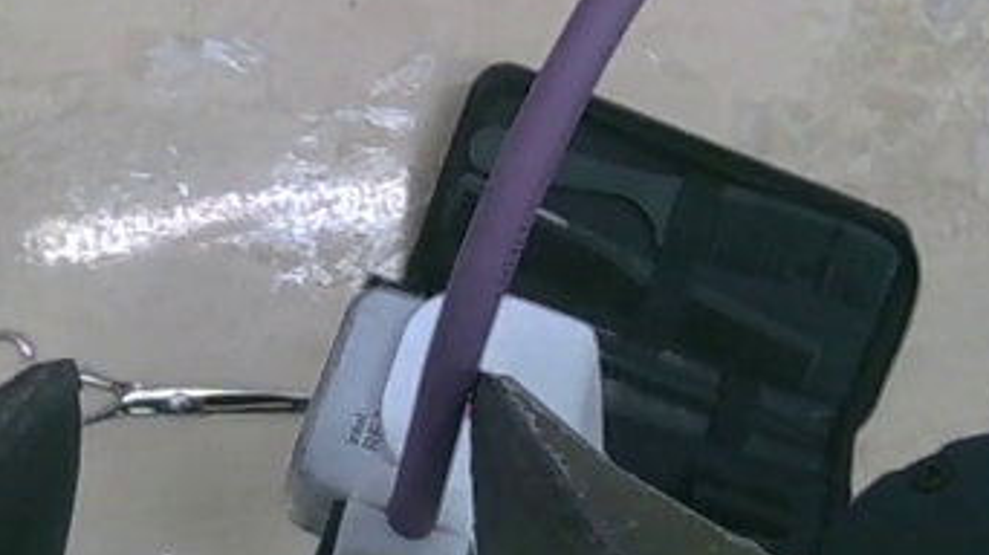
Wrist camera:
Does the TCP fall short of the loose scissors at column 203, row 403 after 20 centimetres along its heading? Nope.
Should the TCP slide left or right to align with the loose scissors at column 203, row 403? Left.
